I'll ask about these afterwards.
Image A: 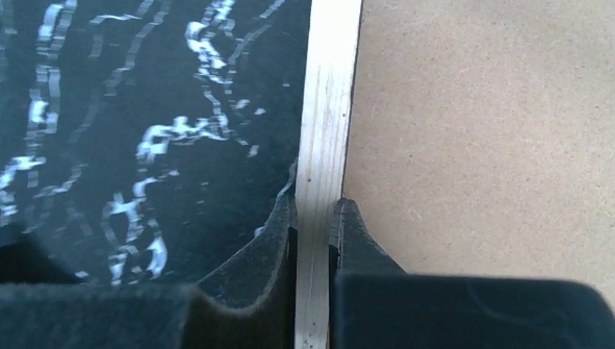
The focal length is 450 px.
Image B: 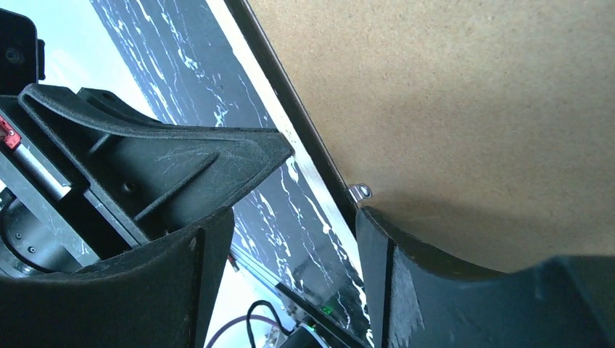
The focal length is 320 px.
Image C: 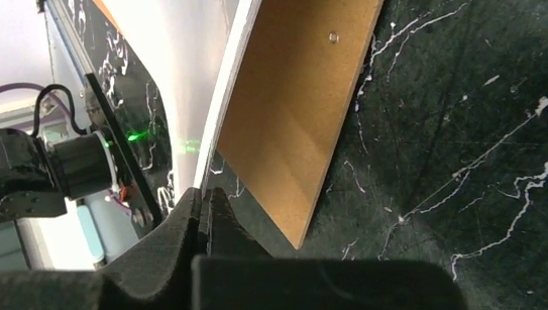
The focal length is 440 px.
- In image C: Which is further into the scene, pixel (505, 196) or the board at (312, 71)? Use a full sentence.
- Of pixel (505, 196) and the board at (312, 71), the one farther from the camera is the board at (312, 71).
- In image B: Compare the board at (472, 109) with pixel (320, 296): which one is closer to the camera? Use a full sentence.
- Depth-wise, of the board at (472, 109) and pixel (320, 296), the nearer is the board at (472, 109).
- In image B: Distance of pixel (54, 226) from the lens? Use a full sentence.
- The estimated depth of pixel (54, 226) from the camera is 136 millimetres.
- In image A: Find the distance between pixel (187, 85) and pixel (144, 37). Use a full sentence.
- The direct distance between pixel (187, 85) and pixel (144, 37) works out to 40 millimetres.
